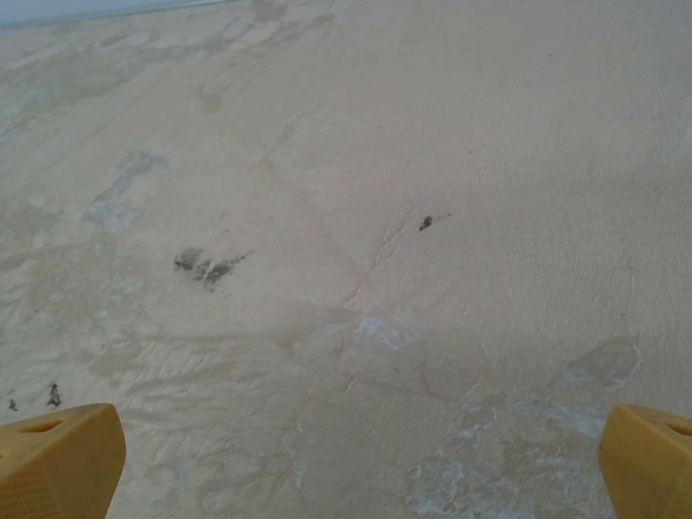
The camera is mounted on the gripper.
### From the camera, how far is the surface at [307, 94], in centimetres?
28.1

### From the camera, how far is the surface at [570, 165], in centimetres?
21.4

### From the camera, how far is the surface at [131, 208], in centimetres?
24.3

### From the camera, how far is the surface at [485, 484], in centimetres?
14.1

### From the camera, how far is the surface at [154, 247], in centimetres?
22.4

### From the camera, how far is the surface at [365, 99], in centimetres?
26.9

